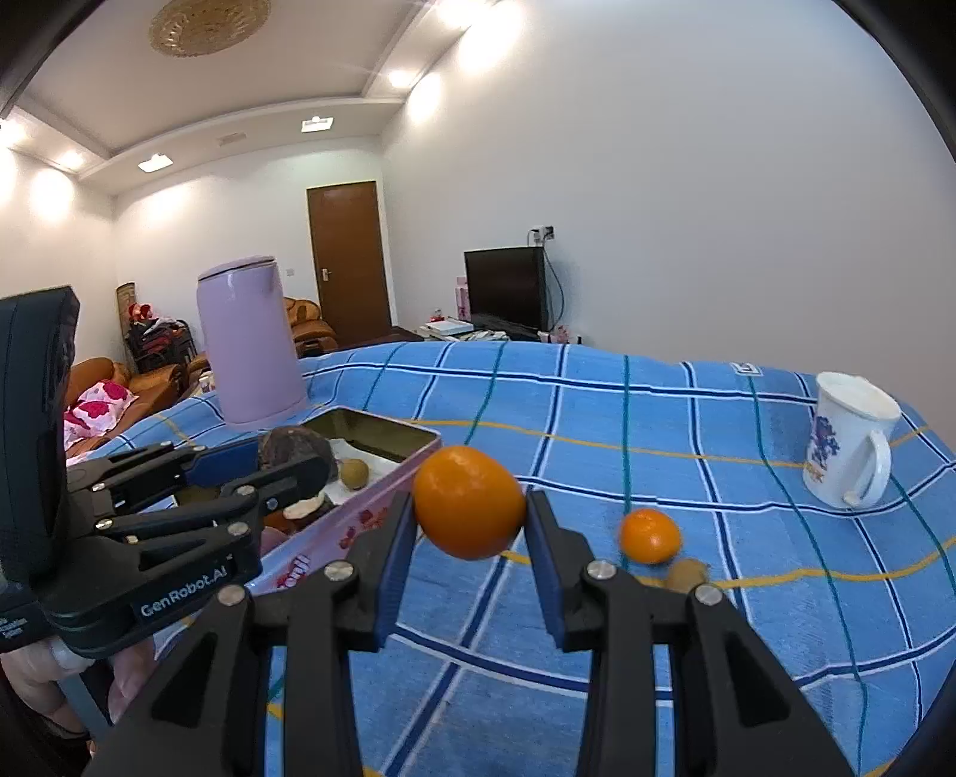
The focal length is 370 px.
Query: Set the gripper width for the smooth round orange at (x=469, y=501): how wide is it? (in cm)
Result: Something like 4 cm.
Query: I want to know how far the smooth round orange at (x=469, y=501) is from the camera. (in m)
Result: Close to 0.10 m.
